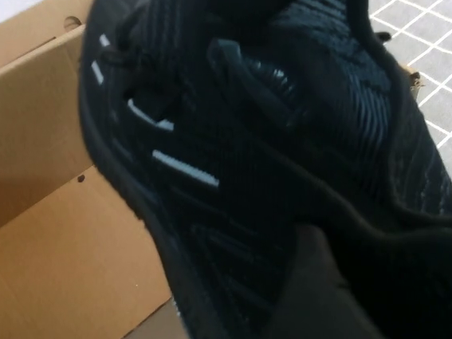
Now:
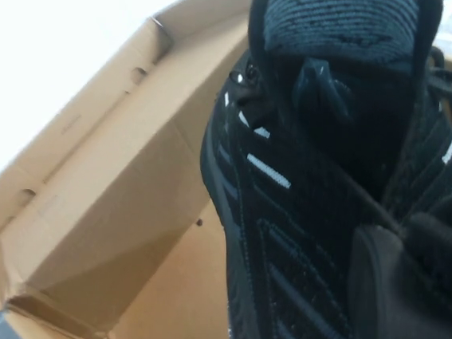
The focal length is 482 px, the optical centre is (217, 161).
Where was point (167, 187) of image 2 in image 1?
[46, 123]
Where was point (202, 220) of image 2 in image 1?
[84, 177]
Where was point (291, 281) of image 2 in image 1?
moved
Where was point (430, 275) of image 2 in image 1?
on the gripper
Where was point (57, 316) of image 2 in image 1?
out of view
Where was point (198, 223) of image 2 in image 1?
[80, 179]
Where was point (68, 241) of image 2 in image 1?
out of view
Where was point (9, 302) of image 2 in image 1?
out of view
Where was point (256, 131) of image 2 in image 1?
moved
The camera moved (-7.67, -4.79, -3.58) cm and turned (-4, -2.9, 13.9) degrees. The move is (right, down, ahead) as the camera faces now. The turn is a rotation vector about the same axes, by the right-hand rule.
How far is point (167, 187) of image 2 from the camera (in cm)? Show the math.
Match in image 1: (46, 123)
Lens distortion: small
Corrected for the turn = (46, 123) rotated by (4, 2.9, -13.9) degrees = (64, 129)
Disparity in x = 64 - 167 = -103 px
Pixels from centre = 64 - 217 = -153 px
Depth = (focal length * move right - pixels from centre * move ahead) / disparity = (482 * (-7.67) - (-153) * (-3.58)) / (-103) = (-3696.94 - 547.74) / (-103) = -4244.68 / (-103) = 41.2 cm
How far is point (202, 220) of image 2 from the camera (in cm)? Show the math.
Match in image 1: (84, 177)
Lens distortion: small
Corrected for the turn = (84, 177) rotated by (4, 2.9, -13.9) degrees = (114, 172)
Disparity in x = 114 - 202 = -88 px
Pixels from centre = 114 - 217 = -103 px
Depth = (focal length * move right - pixels from centre * move ahead) / disparity = (482 * (-7.67) - (-103) * (-3.58)) / (-88) = (-3696.94 - 368.74) / (-88) = -4065.68 / (-88) = 46.2 cm
